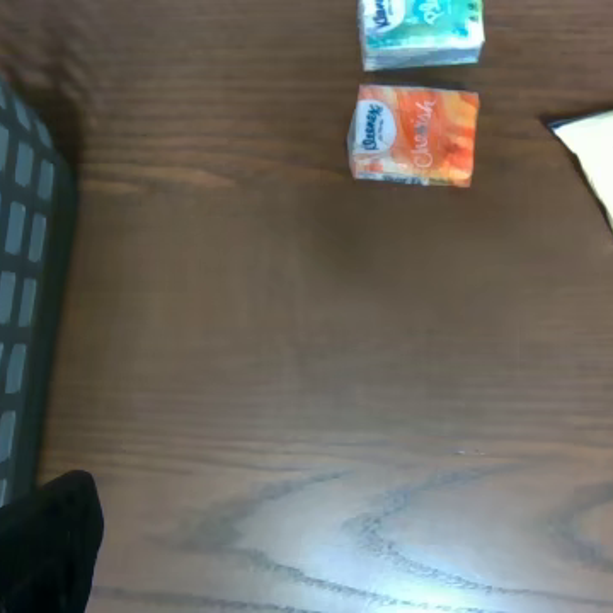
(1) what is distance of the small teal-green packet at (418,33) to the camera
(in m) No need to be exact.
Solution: 0.33
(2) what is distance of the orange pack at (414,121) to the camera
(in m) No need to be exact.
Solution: 0.33
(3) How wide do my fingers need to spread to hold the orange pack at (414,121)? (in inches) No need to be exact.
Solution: 3
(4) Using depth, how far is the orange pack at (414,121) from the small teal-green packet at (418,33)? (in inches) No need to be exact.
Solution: 2
